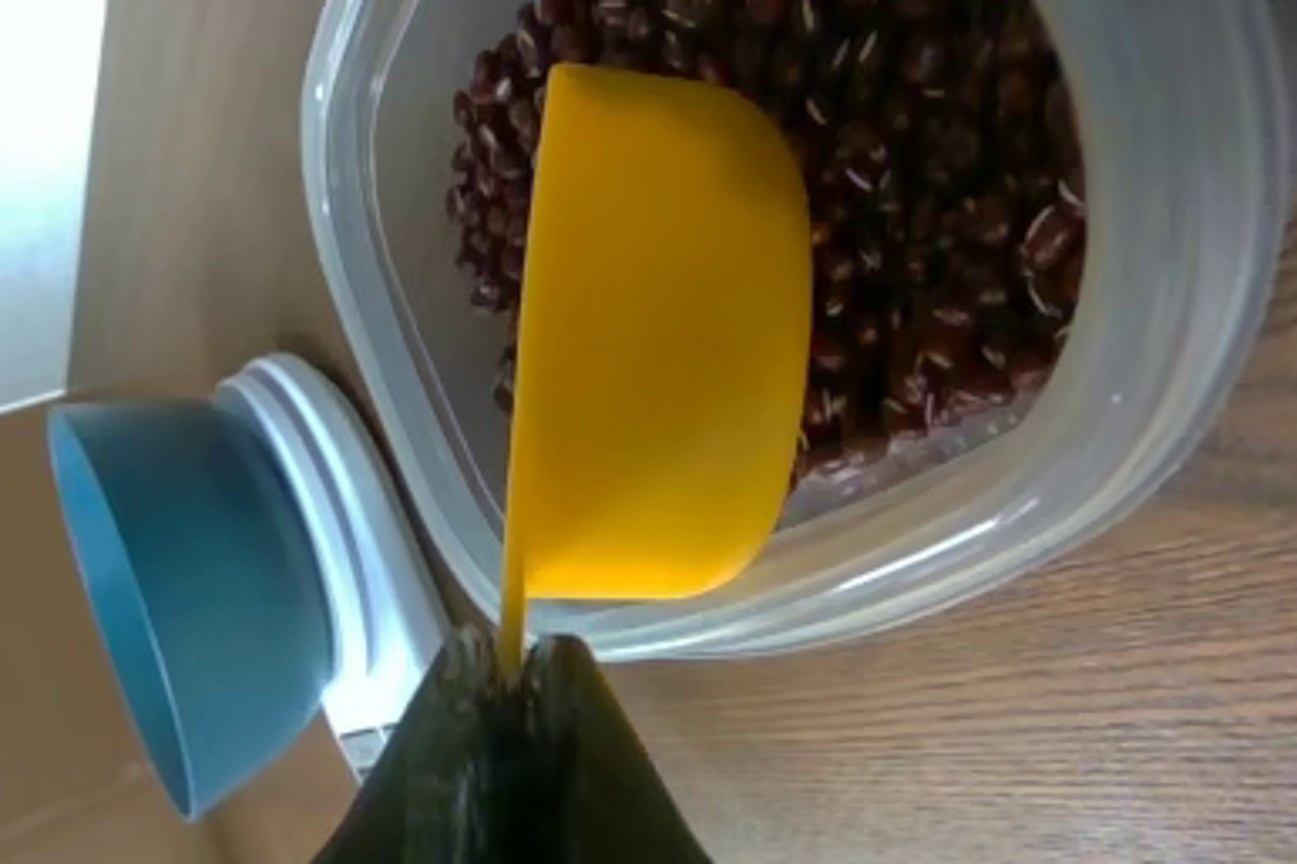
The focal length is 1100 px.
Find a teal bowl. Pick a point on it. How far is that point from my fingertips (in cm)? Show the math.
Where the fingertips would meet: at (529, 688), depth ≈ 9.5 cm
Teal bowl: at (179, 509), depth ≈ 37.8 cm
Forward = object depth − fingertip depth = 37.8 − 9.5 = 28.3 cm
Right of the fingertips ≈ -12.2 cm
Down from the fingertips ≈ 4.2 cm
Straight-line distance = √(forward² + right² + down²) = √(28.3² + (-12.2)² + 4.2²) = 31.1 cm
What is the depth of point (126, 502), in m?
0.370
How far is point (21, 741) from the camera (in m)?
1.076
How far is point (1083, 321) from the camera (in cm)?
8.4
